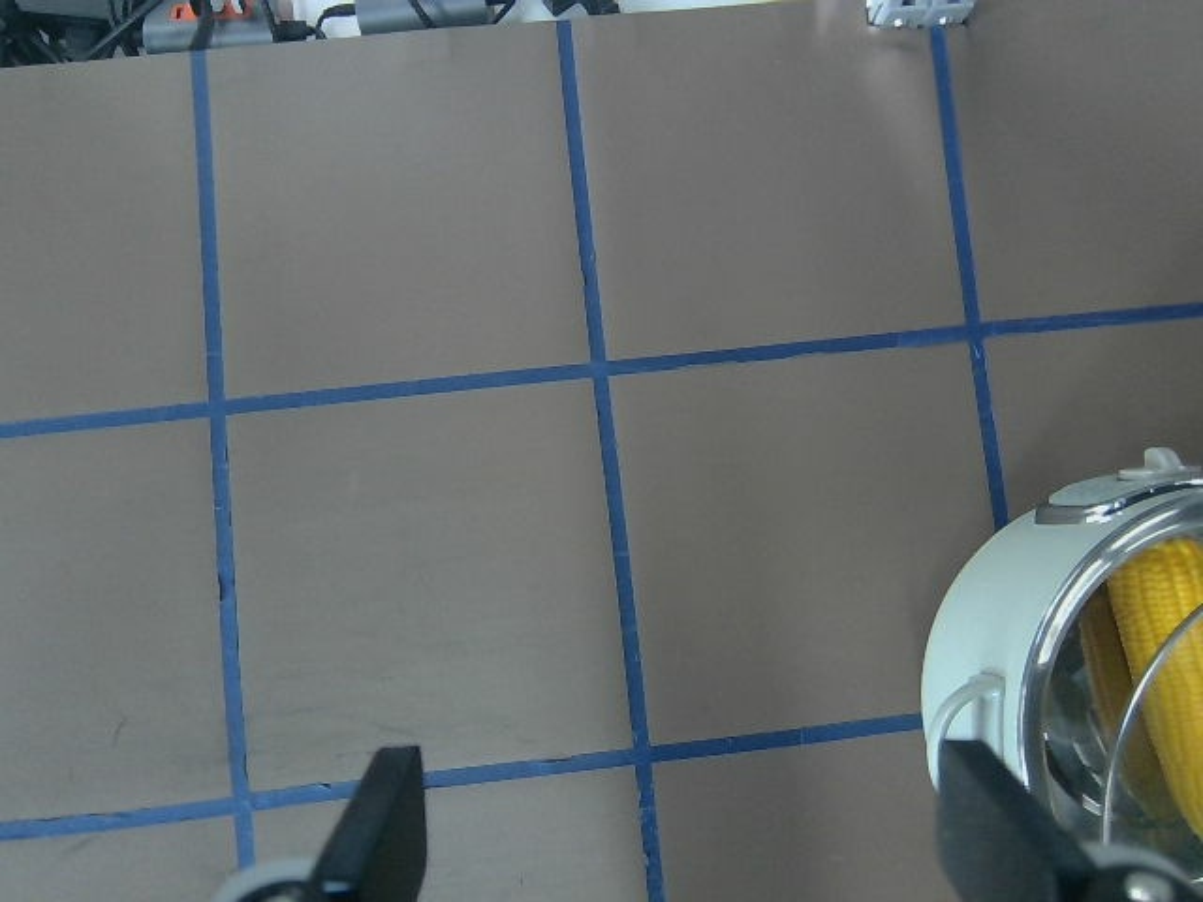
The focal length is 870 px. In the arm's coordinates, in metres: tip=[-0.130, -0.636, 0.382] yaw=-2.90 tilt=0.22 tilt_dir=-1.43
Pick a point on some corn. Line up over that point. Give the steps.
Corn: at (1155, 590)
Going straight down, the gripper lands at: (615, 619)
Gap right in the image ≈ 0.283 m
Gap up in the image ≈ 0.018 m
Image right, in the arm's axes = (cos(yaw), sin(yaw)) = (cos(-2.90), sin(-2.90)) = (-0.971, -0.239)
Image up, in the arm's axes = (-sin(yaw), cos(yaw)) = (0.239, -0.971)
Move = gap right · image right + gap up · image up = 0.283 · (-0.971, -0.239) + 0.018 · (0.239, -0.971) = (-0.270, -0.085) m
Target = tip + move = (-0.130, -0.636) + (-0.270, -0.085) = (-0.400, -0.721) m
Length of the move = √((-0.270)² + (-0.085)²) = 0.283 m
Lined up already (within 0.02 m)? 0.283 ≥ 0.02, so no
